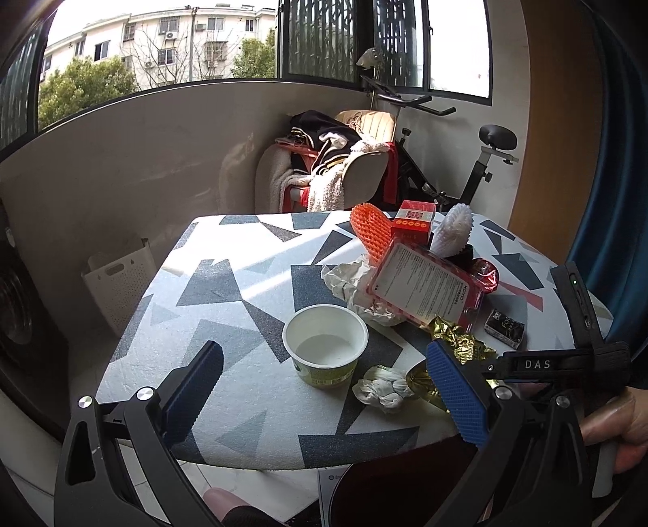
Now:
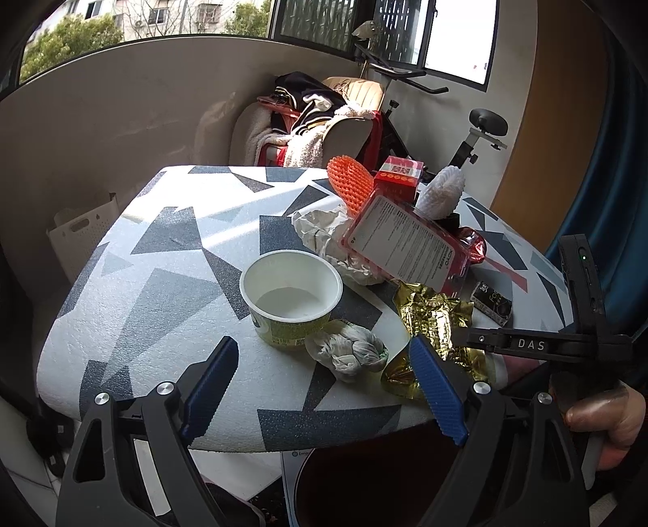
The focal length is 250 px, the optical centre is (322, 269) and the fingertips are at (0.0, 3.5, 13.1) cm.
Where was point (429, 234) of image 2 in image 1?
[444, 273]
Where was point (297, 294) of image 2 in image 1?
[330, 341]
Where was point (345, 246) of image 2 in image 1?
[370, 294]
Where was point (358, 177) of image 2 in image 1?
[378, 225]
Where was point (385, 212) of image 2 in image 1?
[404, 258]
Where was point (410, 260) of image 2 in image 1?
[428, 299]
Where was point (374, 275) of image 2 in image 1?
[397, 316]
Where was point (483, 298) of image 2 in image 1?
[496, 326]
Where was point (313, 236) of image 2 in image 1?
[341, 288]
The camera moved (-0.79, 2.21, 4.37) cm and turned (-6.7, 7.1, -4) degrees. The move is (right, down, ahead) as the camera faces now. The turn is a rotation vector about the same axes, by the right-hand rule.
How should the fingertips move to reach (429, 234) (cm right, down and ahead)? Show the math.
Match in image 1: (444, 273)
Lens distortion: too large to triangulate
Depth ≈ 29.7 cm
Right of the camera ≈ 13.7 cm
Down from the camera ≈ -4.5 cm
From the fingertips = (right, down, depth) - fingertips = (13.7, -4.5, 29.7) - (0.0, 3.5, 13.1) = (13.7, -8.0, 16.6) cm
Would the fingertips close on that exact spot? no
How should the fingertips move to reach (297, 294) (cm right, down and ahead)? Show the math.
Match in image 1: (330, 341)
Lens distortion: too large to triangulate
Depth ≈ 24.5 cm
Right of the camera = (x - centre x) × depth / focal length = (297 - 322) × 24.5 / 250 = -2.5 cm
Down from the camera = (y - centre y) × depth / focal length = (294 - 269) × 24.5 / 250 = 2.5 cm
From the fingertips = (right, down, depth) - fingertips = (-2.5, 2.5, 24.5) - (0.0, 3.5, 13.1) = (-2.5, -1.0, 11.4) cm
Would the fingertips close on that exact spot? no
